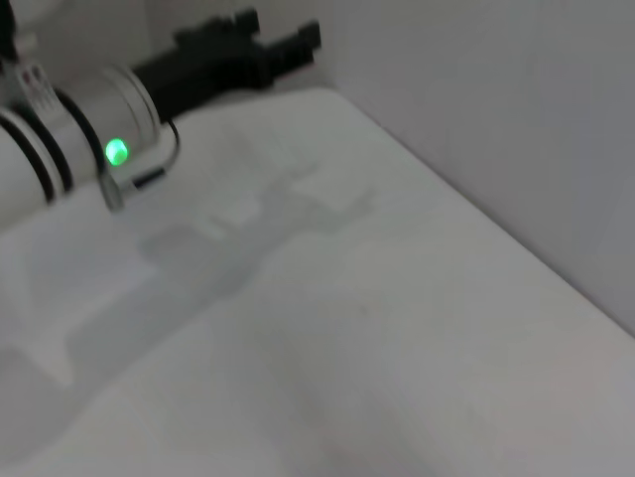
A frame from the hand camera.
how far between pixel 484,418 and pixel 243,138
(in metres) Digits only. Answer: 0.384
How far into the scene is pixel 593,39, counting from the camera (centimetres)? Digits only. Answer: 41.0
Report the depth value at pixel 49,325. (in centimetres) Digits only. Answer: 44.1
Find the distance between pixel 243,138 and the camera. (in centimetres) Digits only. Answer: 64.5
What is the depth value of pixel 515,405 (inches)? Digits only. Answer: 16.3
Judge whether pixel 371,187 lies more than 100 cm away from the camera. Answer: No.
